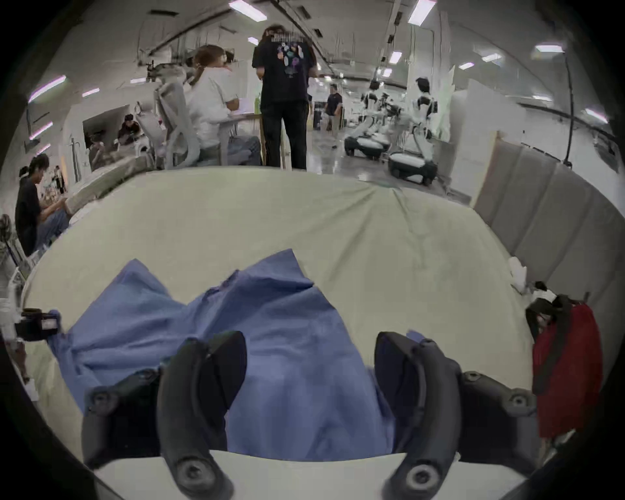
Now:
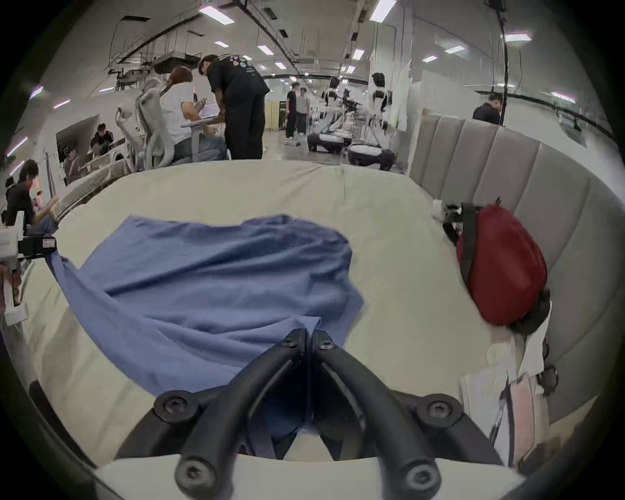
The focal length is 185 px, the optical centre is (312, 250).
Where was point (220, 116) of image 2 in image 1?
[254, 114]
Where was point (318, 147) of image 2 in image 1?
[356, 152]
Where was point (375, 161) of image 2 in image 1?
[417, 172]
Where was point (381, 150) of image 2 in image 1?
[425, 162]
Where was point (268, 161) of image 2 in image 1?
[312, 175]
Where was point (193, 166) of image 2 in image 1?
[220, 172]
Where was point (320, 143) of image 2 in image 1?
[358, 147]
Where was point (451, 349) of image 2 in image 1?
out of view
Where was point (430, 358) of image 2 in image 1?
out of view
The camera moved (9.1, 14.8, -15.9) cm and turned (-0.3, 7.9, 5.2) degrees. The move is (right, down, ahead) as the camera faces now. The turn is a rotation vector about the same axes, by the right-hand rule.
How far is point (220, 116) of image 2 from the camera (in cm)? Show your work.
Same point in image 1: (254, 114)
Lens distortion: too large to triangulate
Depth by eye ≈ 117.1 cm
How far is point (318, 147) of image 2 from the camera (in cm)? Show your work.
Same point in image 1: (356, 152)
Lens distortion: too large to triangulate
Depth by eye ≈ 323.4 cm
